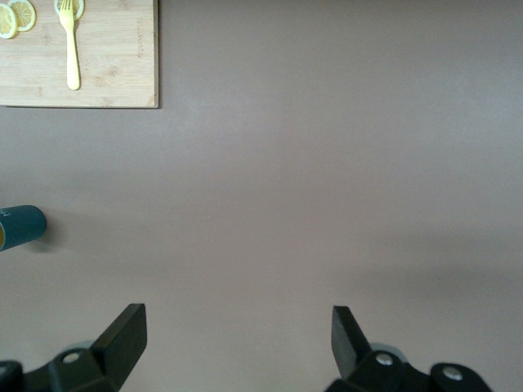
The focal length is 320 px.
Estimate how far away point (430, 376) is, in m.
0.10
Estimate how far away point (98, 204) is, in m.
0.64
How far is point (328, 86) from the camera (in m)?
0.55
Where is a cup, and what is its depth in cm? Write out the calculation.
Location: (20, 226)
Edges: (19, 205), (24, 243)
Apparent size = √((24 − 19)² + (243 − 205)²) = 38 px
True size ≈ 7.8 cm
Depth = focal length × true size / apparent size = 320 × 7.8 / 38 = 65.7 cm
